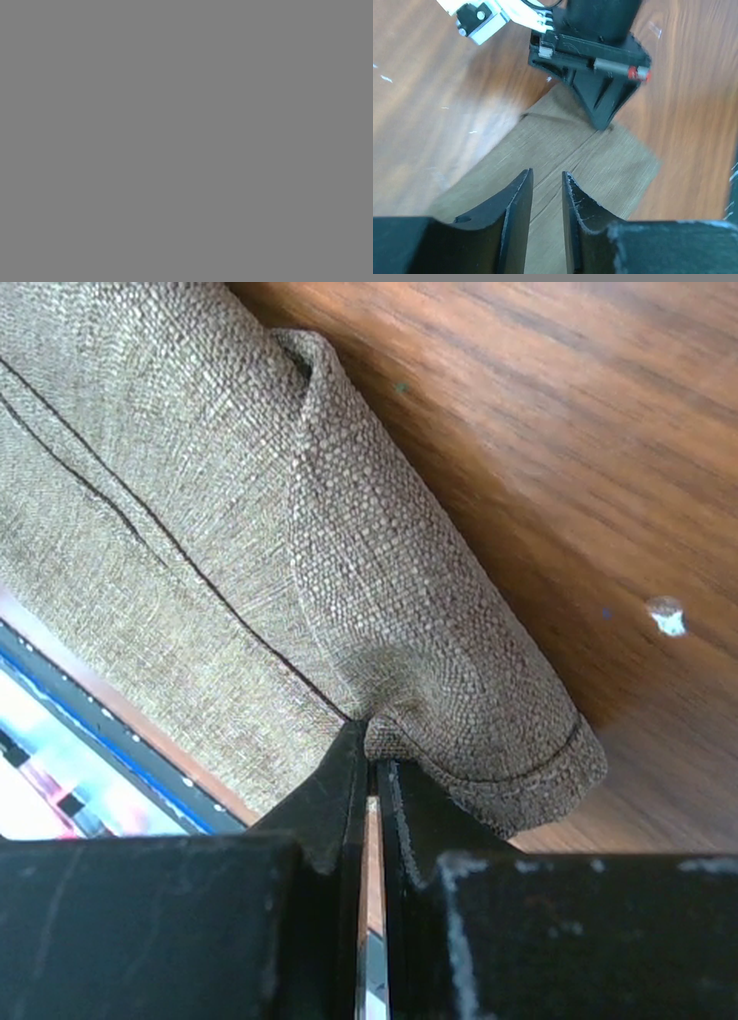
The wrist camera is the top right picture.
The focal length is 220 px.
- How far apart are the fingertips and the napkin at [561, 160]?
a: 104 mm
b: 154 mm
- a
